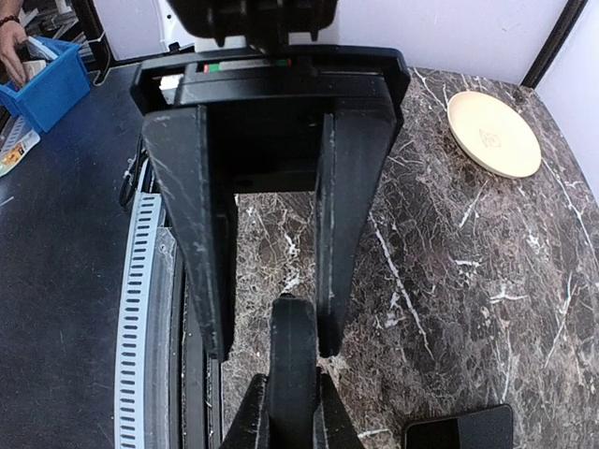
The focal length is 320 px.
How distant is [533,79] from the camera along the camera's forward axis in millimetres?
598

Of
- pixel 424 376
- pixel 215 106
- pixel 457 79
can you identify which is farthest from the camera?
pixel 457 79

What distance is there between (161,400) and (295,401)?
30.9 centimetres

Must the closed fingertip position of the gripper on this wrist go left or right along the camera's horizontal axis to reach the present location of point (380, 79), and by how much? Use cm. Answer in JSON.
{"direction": "right", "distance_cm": 2.9}

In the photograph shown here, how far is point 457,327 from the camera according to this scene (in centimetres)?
34.4

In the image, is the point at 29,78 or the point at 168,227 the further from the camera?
the point at 29,78

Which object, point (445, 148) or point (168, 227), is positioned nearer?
point (168, 227)

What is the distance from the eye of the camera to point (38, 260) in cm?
36.0

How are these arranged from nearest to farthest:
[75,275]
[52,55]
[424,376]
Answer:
[424,376]
[75,275]
[52,55]

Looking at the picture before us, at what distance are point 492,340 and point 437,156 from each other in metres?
0.284

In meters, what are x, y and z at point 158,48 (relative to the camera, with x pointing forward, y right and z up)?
(0.555, -0.273, 0.365)

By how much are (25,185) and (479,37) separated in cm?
94.7

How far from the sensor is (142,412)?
0.289m

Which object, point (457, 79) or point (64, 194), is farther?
point (457, 79)

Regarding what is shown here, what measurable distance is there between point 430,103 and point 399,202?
0.240m

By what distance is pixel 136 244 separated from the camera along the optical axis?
378 millimetres

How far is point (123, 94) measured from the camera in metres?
0.509

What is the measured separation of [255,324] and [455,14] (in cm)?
67.8

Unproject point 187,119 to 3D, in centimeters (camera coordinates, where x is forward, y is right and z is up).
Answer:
(9.0, -3.1, 3.2)

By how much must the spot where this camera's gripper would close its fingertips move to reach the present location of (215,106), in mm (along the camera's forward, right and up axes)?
(1, -24, 89)

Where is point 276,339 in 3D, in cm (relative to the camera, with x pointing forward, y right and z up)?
(7.4, -0.3, -2.8)

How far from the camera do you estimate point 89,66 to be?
54.0 cm

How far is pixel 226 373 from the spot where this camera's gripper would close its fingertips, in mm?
258

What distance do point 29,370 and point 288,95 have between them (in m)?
0.455

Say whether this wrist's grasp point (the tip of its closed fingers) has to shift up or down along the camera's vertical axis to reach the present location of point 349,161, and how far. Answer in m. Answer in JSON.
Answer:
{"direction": "up", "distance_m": 0.070}

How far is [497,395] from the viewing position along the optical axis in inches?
11.92

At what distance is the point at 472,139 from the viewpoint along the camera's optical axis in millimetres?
477
